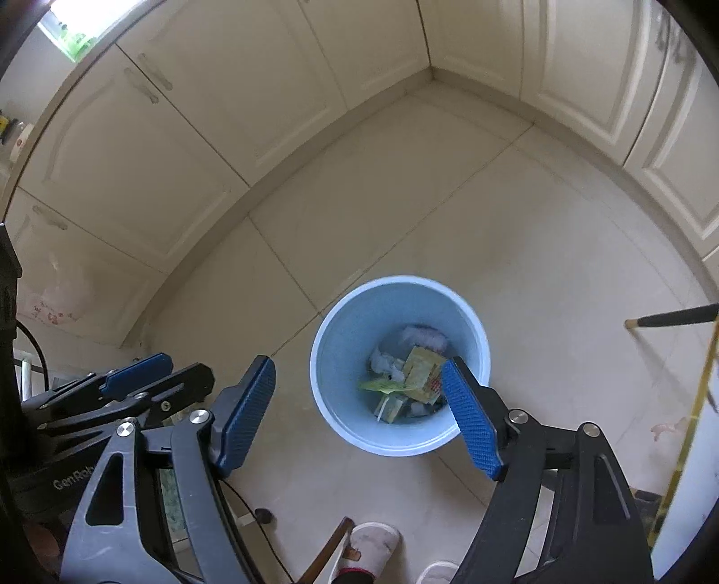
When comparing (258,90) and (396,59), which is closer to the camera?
(258,90)

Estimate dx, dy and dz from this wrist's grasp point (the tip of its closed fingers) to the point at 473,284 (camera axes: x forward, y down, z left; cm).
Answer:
(37.5, -4.2, -22.3)

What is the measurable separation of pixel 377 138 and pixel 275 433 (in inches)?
31.05

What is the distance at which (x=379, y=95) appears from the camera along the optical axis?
2.522 feet

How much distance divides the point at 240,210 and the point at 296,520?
821 mm

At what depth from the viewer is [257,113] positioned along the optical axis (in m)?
0.620

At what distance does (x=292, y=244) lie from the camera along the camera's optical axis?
2.164 ft

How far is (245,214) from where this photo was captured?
2.461 feet

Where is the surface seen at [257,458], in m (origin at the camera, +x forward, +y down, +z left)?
(0.491, 0.373, 0.216)

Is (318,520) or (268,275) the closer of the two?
(318,520)

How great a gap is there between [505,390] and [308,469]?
408 millimetres

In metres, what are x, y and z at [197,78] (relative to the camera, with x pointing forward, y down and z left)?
(0.437, -0.497, 0.381)

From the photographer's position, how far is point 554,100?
0.518 m

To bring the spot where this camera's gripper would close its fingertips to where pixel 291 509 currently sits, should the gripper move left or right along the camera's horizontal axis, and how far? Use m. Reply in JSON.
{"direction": "left", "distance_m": 0.140}

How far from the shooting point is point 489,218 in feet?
1.760

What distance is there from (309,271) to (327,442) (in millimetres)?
370

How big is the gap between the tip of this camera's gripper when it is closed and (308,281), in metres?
0.499

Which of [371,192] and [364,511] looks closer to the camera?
[364,511]

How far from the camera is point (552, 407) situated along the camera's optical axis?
385mm

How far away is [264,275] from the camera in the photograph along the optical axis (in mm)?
653

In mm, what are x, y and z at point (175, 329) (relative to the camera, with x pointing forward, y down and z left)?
(692, 127, 542)

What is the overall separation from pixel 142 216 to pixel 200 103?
35.3 cm

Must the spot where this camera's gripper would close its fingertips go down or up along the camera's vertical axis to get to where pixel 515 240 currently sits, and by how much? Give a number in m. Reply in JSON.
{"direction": "up", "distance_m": 0.134}

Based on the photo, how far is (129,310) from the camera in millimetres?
712

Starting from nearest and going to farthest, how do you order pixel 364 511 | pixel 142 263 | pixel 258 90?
pixel 364 511 < pixel 258 90 < pixel 142 263

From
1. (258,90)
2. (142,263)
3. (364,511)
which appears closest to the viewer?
(364,511)

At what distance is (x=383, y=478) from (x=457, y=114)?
93.3 cm
